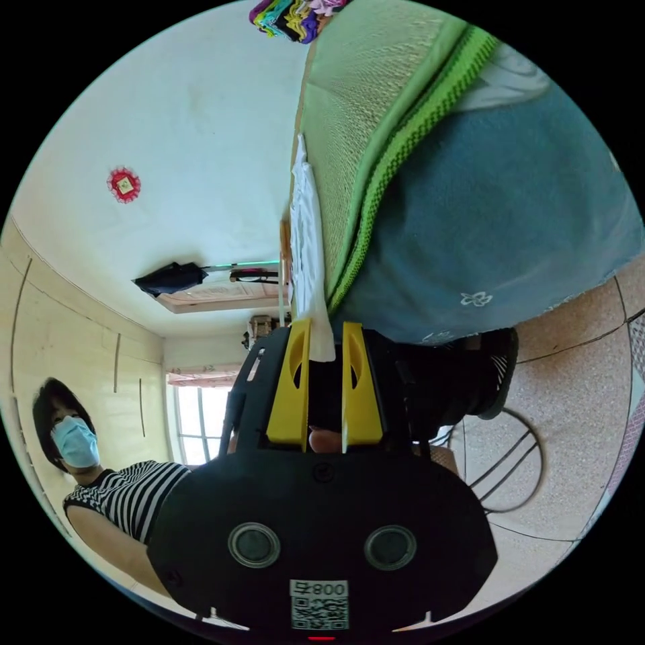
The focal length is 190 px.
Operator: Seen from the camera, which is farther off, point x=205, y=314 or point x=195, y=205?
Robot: Point x=205, y=314
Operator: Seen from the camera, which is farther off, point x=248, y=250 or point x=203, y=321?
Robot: Point x=203, y=321
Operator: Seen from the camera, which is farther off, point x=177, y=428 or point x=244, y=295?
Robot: Point x=177, y=428
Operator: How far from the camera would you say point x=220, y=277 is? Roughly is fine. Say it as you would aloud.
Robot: Six feet
